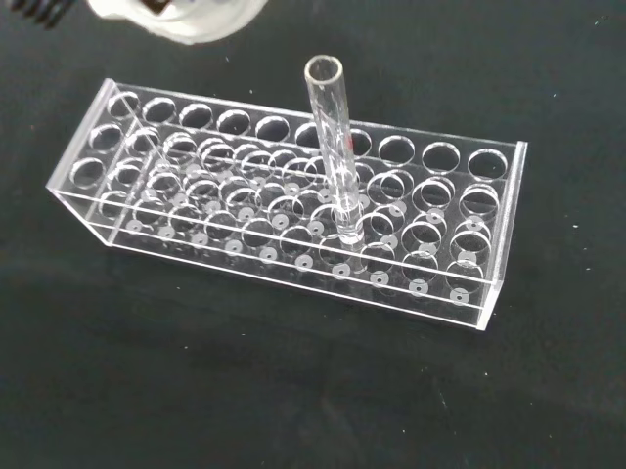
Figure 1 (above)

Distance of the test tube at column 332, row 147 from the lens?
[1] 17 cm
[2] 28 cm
[2]

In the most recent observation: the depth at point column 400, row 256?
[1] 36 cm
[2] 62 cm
[1]

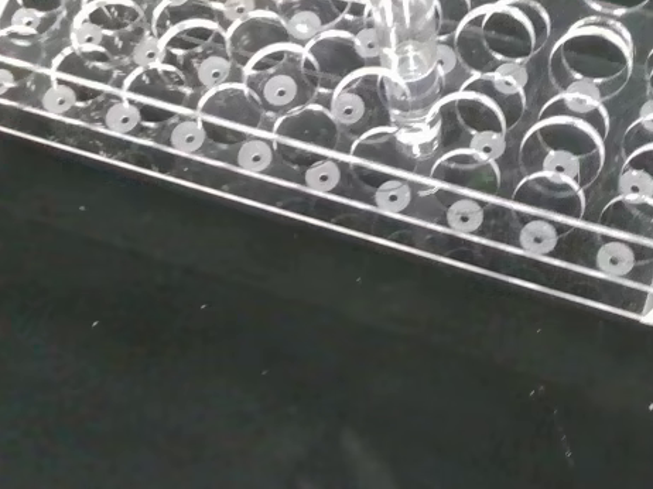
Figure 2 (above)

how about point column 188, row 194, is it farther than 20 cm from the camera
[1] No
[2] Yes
[2]

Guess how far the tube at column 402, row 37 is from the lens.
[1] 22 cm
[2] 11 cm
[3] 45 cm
[1]

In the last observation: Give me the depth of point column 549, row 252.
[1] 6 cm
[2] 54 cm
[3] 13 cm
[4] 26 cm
[4]

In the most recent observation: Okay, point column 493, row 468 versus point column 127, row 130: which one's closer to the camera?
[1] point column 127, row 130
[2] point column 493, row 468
[2]

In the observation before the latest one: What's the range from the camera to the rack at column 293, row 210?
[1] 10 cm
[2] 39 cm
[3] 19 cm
[2]

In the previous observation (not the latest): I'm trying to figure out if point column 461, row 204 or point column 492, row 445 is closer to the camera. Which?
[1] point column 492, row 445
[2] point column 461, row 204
[1]

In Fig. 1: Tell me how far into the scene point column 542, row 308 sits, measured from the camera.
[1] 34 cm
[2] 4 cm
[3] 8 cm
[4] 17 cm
[1]

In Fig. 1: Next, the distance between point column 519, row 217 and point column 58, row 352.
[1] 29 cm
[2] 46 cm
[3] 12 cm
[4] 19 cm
[1]

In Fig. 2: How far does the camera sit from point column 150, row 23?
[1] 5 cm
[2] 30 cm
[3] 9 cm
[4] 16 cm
[2]

